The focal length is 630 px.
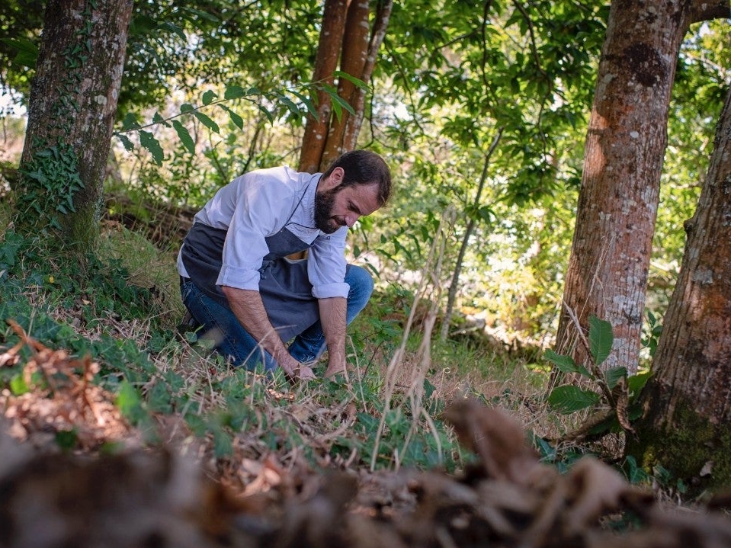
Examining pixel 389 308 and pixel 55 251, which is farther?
pixel 389 308

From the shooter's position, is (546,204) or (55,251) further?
(546,204)

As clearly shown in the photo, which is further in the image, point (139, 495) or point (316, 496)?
point (316, 496)

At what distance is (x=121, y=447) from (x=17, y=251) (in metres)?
2.27

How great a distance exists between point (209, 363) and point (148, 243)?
9.69 ft

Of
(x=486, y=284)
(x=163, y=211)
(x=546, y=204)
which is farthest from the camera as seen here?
(x=486, y=284)

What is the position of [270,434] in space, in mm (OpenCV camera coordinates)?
(-286, 486, 1890)

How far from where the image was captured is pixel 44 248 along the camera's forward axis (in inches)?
137

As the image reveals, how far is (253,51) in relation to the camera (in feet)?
23.9

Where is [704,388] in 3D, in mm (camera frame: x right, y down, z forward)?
(1221, 412, 2325)

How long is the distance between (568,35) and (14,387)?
19.8ft

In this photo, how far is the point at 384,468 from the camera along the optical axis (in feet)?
5.95

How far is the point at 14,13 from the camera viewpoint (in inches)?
239

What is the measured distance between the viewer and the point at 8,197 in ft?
20.0

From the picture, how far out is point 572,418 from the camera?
3478mm

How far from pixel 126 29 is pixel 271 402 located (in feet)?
8.59

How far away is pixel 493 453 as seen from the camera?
1.46 metres

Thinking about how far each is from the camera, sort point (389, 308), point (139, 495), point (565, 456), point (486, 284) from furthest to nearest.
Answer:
point (486, 284) > point (389, 308) > point (565, 456) > point (139, 495)

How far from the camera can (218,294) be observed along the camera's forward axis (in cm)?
378

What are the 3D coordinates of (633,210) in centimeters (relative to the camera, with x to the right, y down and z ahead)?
(177, -42, 423)

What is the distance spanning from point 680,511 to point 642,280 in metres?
2.46

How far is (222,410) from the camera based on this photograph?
202 centimetres

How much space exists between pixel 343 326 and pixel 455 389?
2.51 ft
